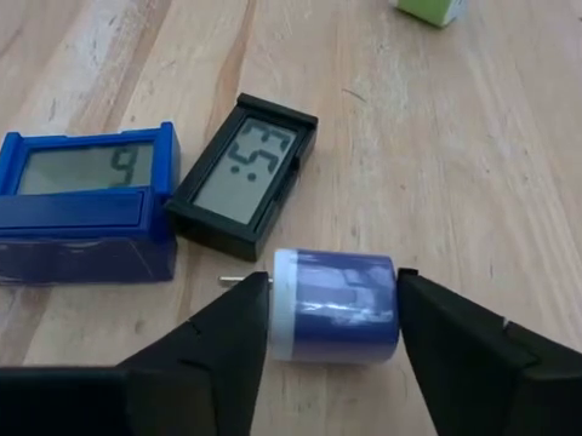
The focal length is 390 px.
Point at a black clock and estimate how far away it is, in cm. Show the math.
Position in the image: (223, 207)
Edges: (202, 153), (287, 195)
Size in the image = √((287 − 202)² + (195 − 153)²) = 95 px
Physical size ≈ 3.5 cm
Distance = focal length × physical size / size in the image = 390 × 3.5 / 95 = 14.4 cm
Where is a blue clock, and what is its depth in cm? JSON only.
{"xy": [64, 224], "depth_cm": 10.6}
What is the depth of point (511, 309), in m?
0.132
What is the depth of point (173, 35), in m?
0.204
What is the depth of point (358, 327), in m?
0.101
